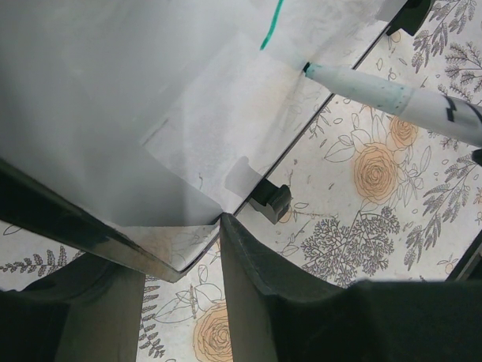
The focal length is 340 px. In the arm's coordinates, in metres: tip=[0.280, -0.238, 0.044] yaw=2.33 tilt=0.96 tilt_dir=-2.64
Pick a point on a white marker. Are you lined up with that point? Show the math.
White marker: at (473, 124)
Where the gripper would land if lowered vertically: (185, 218)
Gap right in the image ~ 0.056 m
Gap up in the image ~ 0.030 m
Image right, in the arm's axes = (cos(yaw), sin(yaw)) = (cos(2.33), sin(2.33)) = (-0.688, 0.725)
Image up, in the arm's axes = (-sin(yaw), cos(yaw)) = (-0.725, -0.688)
Move = gap right * image right + gap up * image up = 0.056 * (-0.688, 0.725) + 0.030 * (-0.725, -0.688) = (-0.060, 0.020) m
New position = tip + move = (0.280, -0.238) + (-0.060, 0.020) = (0.220, -0.218) m
Distance to move = sqrt((-0.060)**2 + 0.020**2) = 0.063 m
Lined up (within 0.02 m)? 0.063 >= 0.02, so no
